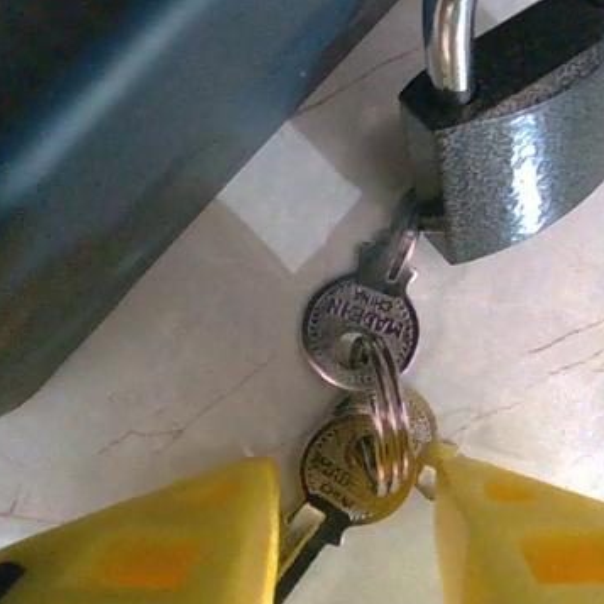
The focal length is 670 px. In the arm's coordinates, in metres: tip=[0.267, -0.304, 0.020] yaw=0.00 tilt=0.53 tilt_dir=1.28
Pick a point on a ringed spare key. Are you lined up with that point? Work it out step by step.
Ringed spare key: at (342, 469)
Where the gripper would land: (357, 492)
Error right in the picture ≈ -0.002 m
Error up in the picture ≈ 0.003 m
Picture right, in the arm's axes = (cos(yaw), sin(yaw)) = (cos(0.00), sin(0.00)) = (1.000, 0.000)
Picture up, in the arm's axes = (-sin(yaw), cos(yaw)) = (0.000, 1.000)
Move = error right × picture right + error up × picture up = -0.002 × (1.000, 0.000) + 0.003 × (0.000, 1.000) = (-0.002, 0.003) m
New position = tip + move = (0.267, -0.304) + (-0.002, 0.003) = (0.265, -0.301) m
Length of the move = √((-0.002)² + 0.003²) = 0.004 m
Lined up (within 0.02 m)? 0.004 < 0.02, so yes
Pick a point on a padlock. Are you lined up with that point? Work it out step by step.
Padlock: at (532, 139)
Where the gripper would land: (357, 492)
Error right in the picture ≈ 0.016 m
Error up in the picture ≈ 0.045 m
Picture right, in the arm's axes = (cos(yaw), sin(yaw)) = (cos(0.00), sin(0.00)) = (1.000, 0.000)
Picture up, in the arm's axes = (-sin(yaw), cos(yaw)) = (0.000, 1.000)
Move = error right × picture right + error up × picture up = 0.016 × (1.000, 0.000) + 0.045 × (0.000, 1.000) = (0.016, 0.045) m
New position = tip + move = (0.267, -0.304) + (0.016, 0.045) = (0.283, -0.259) m
Length of the move = √(0.016² + 0.045²) = 0.048 m
Lined up (within 0.02 m)? 0.048 ≥ 0.02, so no
